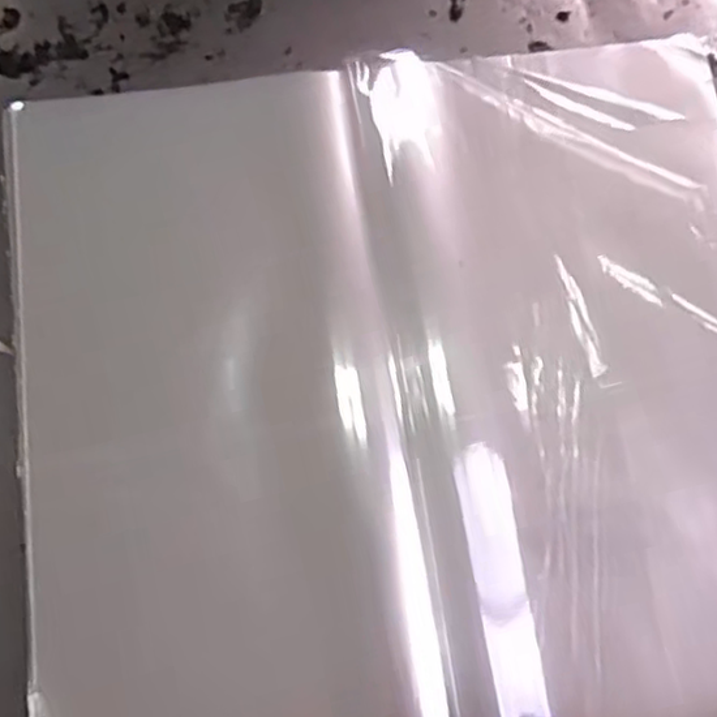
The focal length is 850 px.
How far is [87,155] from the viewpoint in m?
0.625

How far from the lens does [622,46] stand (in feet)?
2.202

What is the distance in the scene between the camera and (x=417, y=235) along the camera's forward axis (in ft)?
2.053

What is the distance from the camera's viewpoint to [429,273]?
2.057 ft

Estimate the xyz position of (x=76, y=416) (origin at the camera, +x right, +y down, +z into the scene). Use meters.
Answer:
(-0.197, 0.040, 0.599)

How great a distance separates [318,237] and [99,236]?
0.160 m

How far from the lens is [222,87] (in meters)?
0.623

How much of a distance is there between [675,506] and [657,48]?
1.189 feet

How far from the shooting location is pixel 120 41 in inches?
27.02

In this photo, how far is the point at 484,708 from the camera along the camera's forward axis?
566 mm

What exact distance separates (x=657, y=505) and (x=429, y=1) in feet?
1.431

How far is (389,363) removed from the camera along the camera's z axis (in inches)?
23.87

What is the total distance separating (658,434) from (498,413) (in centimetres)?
11.3

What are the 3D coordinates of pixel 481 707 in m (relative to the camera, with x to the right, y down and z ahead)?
(0.081, 0.228, 0.565)

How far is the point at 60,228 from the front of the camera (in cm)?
62.3

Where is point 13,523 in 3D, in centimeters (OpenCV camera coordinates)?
(-24.2, 11.5, 60.5)

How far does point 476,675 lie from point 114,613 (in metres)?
0.248

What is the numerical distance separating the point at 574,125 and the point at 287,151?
22.4 cm
